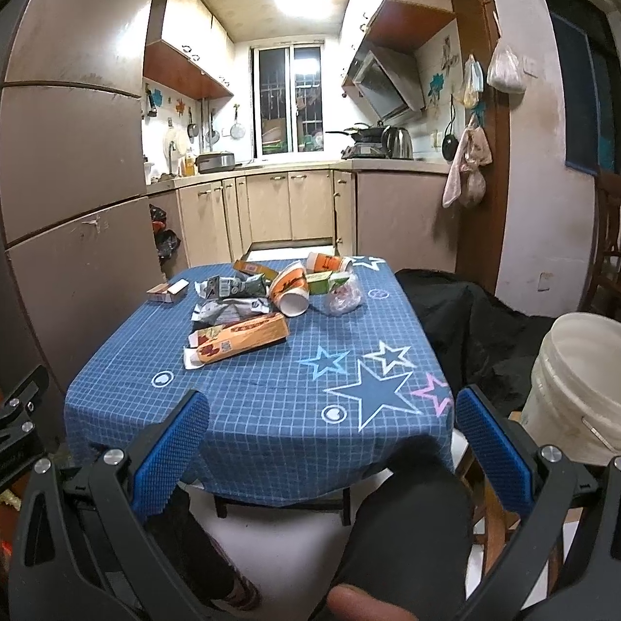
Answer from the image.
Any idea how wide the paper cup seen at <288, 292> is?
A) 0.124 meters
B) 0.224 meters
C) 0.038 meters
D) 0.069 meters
D
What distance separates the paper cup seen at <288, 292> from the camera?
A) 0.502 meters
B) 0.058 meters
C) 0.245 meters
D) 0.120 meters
A
